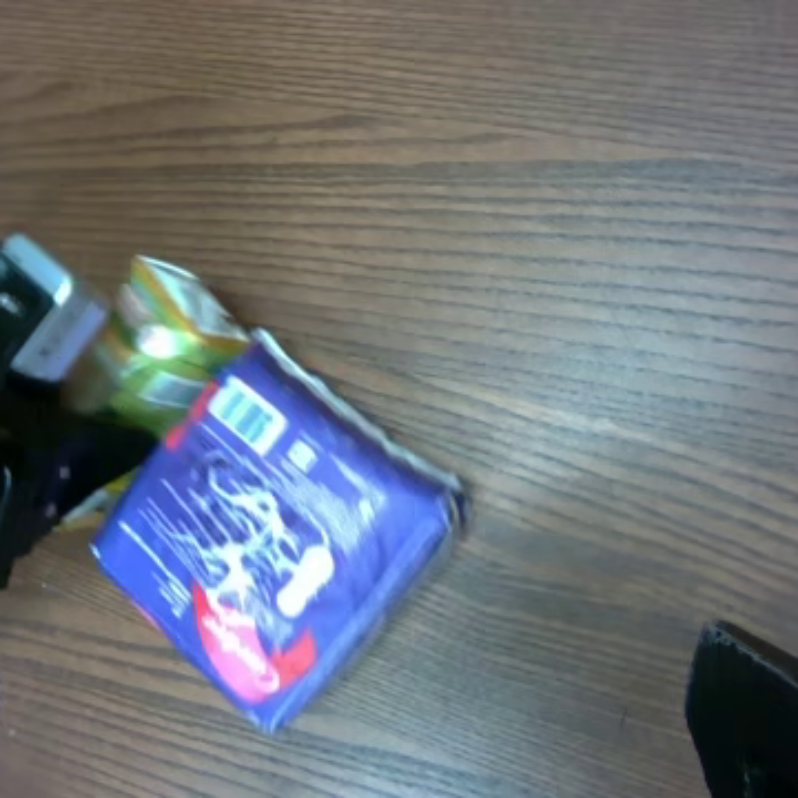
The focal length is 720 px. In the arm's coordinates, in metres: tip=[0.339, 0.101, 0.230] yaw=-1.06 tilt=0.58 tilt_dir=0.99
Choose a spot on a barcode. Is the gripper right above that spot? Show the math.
Barcode: at (242, 411)
Spot straight below the gripper: (496, 515)
Offset right in the picture ≈ -0.100 m
Offset up in the picture ≈ 0.046 m
Picture right, in the arm's axes = (cos(yaw), sin(yaw)) = (cos(-1.06), sin(-1.06)) = (0.489, -0.872)
Picture up, in the arm's axes = (-sin(yaw), cos(yaw)) = (0.872, 0.489)
Move = offset right × picture right + offset up × picture up = -0.100 × (0.489, -0.872) + 0.046 × (0.872, 0.489) = (-0.009, 0.110) m
New position = tip + move = (0.339, 0.101) + (-0.009, 0.110) = (0.330, 0.211) m
Length of the move = √((-0.009)² + 0.110²) = 0.110 m
Lined up (within 0.02 m)? 0.110 ≥ 0.02, so no
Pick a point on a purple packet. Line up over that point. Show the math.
Purple packet: at (282, 522)
Spot straight below the gripper: (496, 515)
Offset right in the picture ≈ -0.080 m
Offset up in the picture ≈ 0.000 m
Picture right, in the arm's axes = (cos(yaw), sin(yaw)) = (cos(-1.06), sin(-1.06)) = (0.489, -0.872)
Picture up, in the arm's axes = (-sin(yaw), cos(yaw)) = (0.872, 0.489)
Move = offset right × picture right + offset up × picture up = -0.080 × (0.489, -0.872) + 0.000 × (0.872, 0.489) = (-0.039, 0.070) m
New position = tip + move = (0.339, 0.101) + (-0.039, 0.070) = (0.300, 0.171) m
Length of the move = √((-0.039)² + 0.070²) = 0.080 m
Lined up before moving (within 0.02 m)? 0.080 ≥ 0.02, so no
